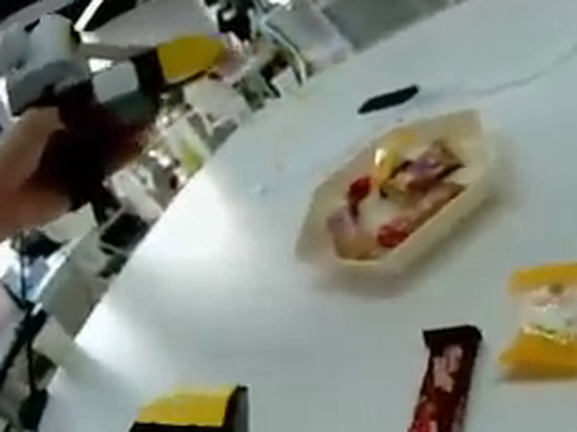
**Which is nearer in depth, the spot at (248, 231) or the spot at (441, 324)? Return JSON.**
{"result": "spot at (441, 324)"}

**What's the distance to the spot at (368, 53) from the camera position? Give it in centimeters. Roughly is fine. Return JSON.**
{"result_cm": 108}

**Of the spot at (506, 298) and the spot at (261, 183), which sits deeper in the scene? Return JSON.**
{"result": "spot at (261, 183)"}

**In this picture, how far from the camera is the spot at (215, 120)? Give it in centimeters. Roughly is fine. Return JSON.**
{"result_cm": 374}

